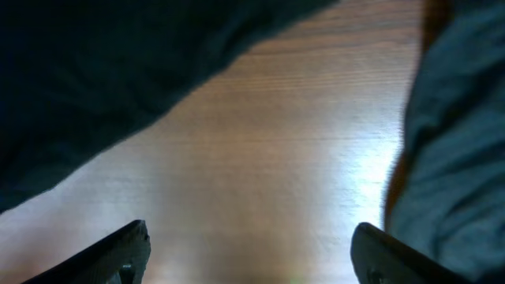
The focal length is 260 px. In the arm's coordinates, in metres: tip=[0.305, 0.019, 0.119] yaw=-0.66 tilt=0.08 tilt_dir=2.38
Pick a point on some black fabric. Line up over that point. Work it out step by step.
Black fabric: at (106, 59)
Where the gripper would land: (264, 118)
Offset right in the image ~ -0.131 m
Offset up in the image ~ 0.046 m
Image right, in the arm's axes = (cos(yaw), sin(yaw)) = (cos(-0.66), sin(-0.66)) = (0.790, -0.613)
Image up, in the arm's axes = (-sin(yaw), cos(yaw)) = (0.613, 0.790)
Move = offset right * image right + offset up * image up = -0.131 * (0.790, -0.613) + 0.046 * (0.613, 0.790) = (-0.075, 0.117) m
Goal = tip + move = (0.305, 0.019) + (-0.075, 0.117) = (0.230, 0.136) m
Length of the move = sqrt((-0.075)**2 + 0.117**2) = 0.139 m
Lined up before moving (within 0.02 m)? 0.139 >= 0.02, so no
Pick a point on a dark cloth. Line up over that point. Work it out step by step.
Dark cloth: at (447, 217)
Where the gripper would land: (264, 118)
Offset right in the image ~ 0.163 m
Offset up in the image ~ -0.080 m
Image right, in the arm's axes = (cos(yaw), sin(yaw)) = (cos(-0.66), sin(-0.66)) = (0.790, -0.613)
Image up, in the arm's axes = (-sin(yaw), cos(yaw)) = (0.613, 0.790)
Move = offset right * image right + offset up * image up = 0.163 * (0.790, -0.613) + (-0.080) * (0.613, 0.790) = (0.080, -0.163) m
Goal = tip + move = (0.305, 0.019) + (0.080, -0.163) = (0.385, -0.144) m
Length of the move = sqrt(0.080**2 + (-0.163)**2) = 0.182 m
Lined up before moving (within 0.02 m)? 0.182 >= 0.02, so no
